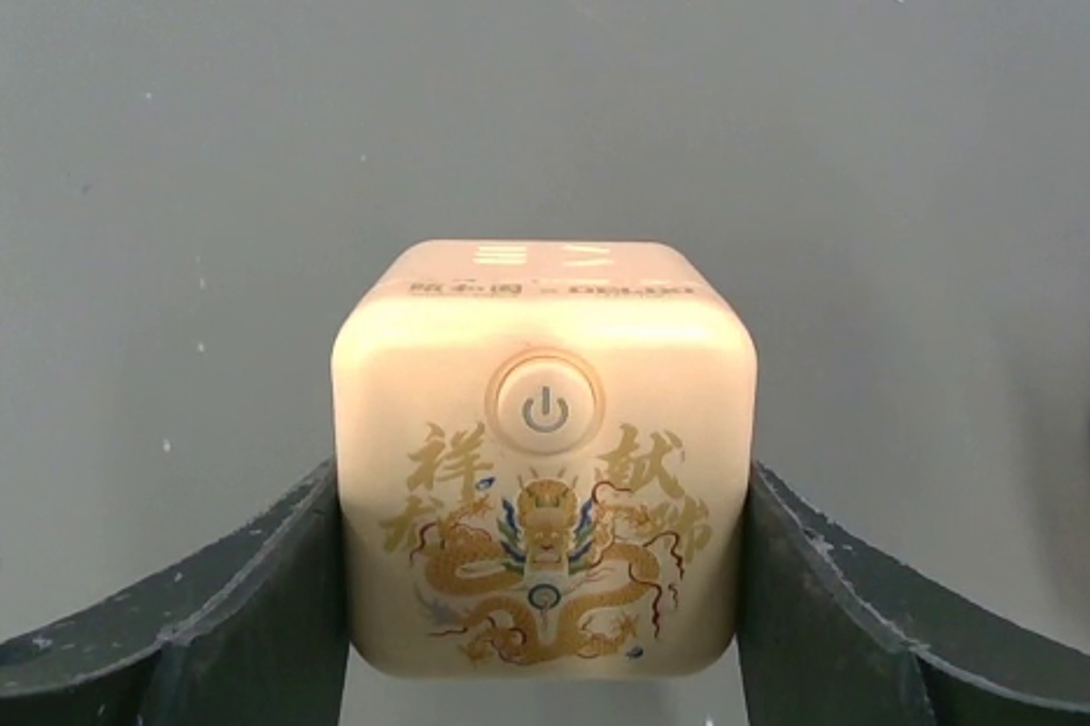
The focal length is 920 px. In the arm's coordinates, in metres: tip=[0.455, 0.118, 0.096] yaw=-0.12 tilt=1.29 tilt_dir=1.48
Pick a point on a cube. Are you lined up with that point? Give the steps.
Cube: at (543, 454)
Spot straight below the gripper: (550, 480)
Gap right in the picture ≈ 0.002 m
Gap up in the picture ≈ -0.005 m (as if seen from straight overhead; perspective puts the point's pixel above the landing spot)
Picture right, in the arm's axes = (cos(yaw), sin(yaw)) = (cos(-0.12), sin(-0.12)) = (0.993, -0.120)
Picture up, in the arm's axes = (-sin(yaw), cos(yaw)) = (0.120, 0.993)
Move = gap right × picture right + gap up × picture up = 0.002 × (0.993, -0.120) + (-0.005) × (0.120, 0.993) = (0.001, -0.005) m
New position = tip + move = (0.455, 0.118) + (0.001, -0.005) = (0.456, 0.113) m
Length of the move = √(0.001² + (-0.005)²) = 0.005 m
Lined up (within 0.02 m)? 0.005 < 0.02, so yes
